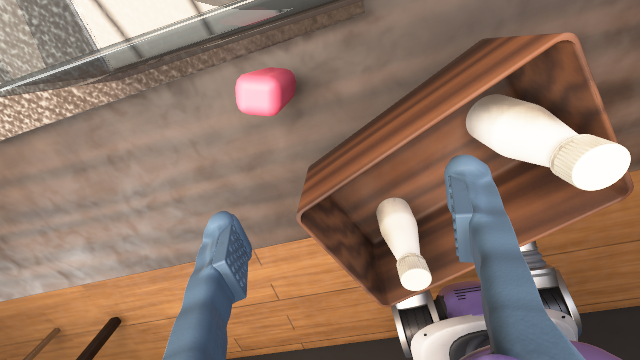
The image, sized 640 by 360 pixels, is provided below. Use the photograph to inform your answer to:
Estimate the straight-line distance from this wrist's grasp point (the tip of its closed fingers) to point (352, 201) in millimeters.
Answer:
192

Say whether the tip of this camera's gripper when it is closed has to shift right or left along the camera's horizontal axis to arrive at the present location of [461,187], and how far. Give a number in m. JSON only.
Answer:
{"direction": "right", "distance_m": 0.044}

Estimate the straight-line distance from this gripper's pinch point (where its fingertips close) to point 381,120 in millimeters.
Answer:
150

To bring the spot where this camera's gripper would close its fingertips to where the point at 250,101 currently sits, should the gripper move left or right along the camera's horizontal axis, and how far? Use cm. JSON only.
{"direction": "left", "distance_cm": 6.0}

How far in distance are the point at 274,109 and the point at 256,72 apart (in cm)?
3.3

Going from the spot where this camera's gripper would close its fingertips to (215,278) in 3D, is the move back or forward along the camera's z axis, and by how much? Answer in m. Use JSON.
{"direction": "back", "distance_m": 0.033}

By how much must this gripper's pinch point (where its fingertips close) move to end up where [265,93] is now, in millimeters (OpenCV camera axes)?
(-48, -76, 55)

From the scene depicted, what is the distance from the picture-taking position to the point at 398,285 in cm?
27.3

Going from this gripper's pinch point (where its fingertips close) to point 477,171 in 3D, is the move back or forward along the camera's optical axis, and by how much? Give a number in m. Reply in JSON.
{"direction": "back", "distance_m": 0.029}

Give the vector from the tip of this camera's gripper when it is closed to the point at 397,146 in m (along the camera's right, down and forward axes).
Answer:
(0.046, -0.038, 0.056)

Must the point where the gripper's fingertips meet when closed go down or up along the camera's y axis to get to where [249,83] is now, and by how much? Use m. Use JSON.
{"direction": "up", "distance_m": 0.082}

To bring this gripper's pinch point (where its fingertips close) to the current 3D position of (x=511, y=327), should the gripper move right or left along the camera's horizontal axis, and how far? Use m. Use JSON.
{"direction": "right", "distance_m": 0.030}

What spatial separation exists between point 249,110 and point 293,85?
0.227 feet

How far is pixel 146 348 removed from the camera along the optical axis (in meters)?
1.78

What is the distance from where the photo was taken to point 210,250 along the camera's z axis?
0.375 feet

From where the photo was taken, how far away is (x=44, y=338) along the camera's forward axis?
167.0 cm

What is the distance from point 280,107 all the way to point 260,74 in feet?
0.09

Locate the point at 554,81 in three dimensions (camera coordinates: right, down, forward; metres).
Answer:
(0.170, -0.072, 0.194)

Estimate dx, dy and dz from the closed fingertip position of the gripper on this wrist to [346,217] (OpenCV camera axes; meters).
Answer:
(0.023, 0.031, 0.188)

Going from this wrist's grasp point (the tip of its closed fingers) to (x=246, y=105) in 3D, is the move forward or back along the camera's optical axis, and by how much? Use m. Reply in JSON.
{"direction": "forward", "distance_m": 0.060}
